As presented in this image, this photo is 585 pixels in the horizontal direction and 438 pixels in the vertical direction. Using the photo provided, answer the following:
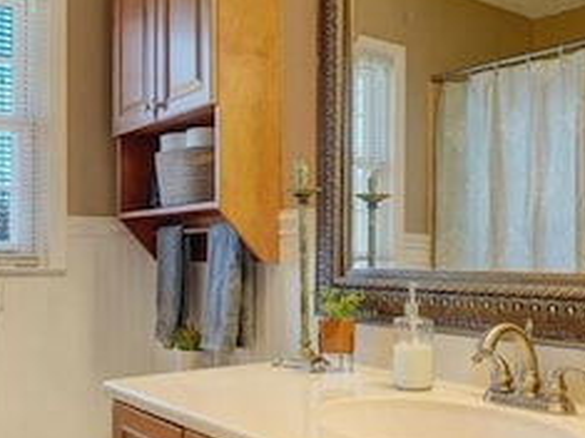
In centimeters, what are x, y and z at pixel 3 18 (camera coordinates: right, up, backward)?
(-99, 67, -233)

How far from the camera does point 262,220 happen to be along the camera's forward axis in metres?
1.98

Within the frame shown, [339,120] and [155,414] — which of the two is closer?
[155,414]

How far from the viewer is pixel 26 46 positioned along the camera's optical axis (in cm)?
237

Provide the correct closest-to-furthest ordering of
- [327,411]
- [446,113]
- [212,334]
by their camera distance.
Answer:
[327,411] < [446,113] < [212,334]

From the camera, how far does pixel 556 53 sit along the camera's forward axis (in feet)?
4.73

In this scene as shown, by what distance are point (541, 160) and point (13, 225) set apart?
1.68 m

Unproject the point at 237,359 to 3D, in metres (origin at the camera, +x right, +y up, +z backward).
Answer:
(-0.18, -0.44, -2.14)

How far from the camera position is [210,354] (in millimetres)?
2236

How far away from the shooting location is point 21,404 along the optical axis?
222 cm

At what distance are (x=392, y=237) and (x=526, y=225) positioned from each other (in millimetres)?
348

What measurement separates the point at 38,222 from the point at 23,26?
68cm

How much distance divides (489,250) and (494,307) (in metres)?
0.12

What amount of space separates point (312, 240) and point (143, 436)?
2.39 ft

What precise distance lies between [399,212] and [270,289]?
1.65 ft

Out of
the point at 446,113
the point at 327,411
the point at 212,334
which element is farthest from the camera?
the point at 212,334

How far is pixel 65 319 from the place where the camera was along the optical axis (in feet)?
7.65

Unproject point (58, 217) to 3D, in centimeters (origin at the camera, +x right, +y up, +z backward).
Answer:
(-81, 0, -233)

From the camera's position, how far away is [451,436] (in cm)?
135

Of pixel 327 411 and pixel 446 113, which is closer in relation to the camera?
pixel 327 411

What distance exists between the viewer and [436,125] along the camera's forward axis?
5.34 feet

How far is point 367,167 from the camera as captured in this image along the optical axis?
179 centimetres
